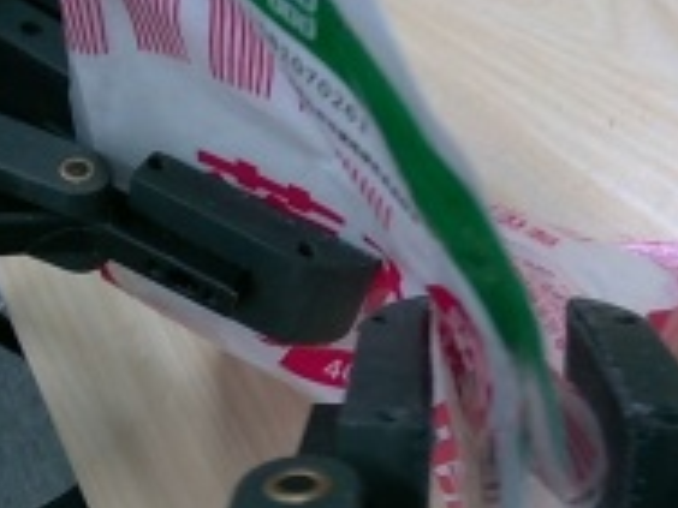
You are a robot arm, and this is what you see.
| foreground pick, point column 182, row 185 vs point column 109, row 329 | point column 182, row 185 |
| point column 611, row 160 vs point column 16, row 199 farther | point column 611, row 160 |
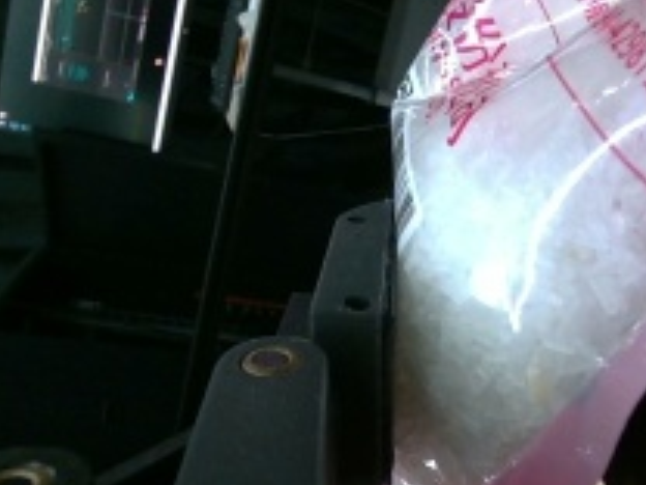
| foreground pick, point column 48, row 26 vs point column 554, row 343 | point column 554, row 343 |
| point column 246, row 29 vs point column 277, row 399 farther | point column 246, row 29 |
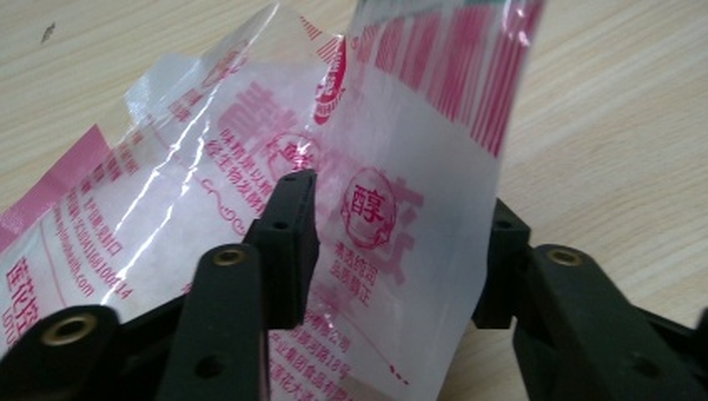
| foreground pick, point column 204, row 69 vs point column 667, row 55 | point column 667, row 55 |
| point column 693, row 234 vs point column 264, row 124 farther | point column 264, row 124 |
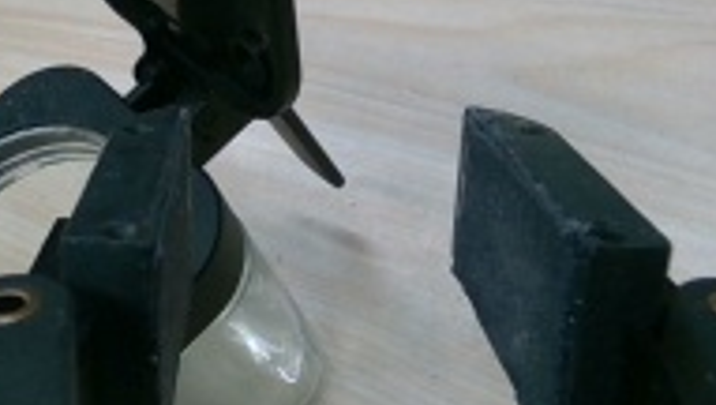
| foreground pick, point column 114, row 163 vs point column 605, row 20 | point column 114, row 163 |
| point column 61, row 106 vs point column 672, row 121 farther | point column 672, row 121 |
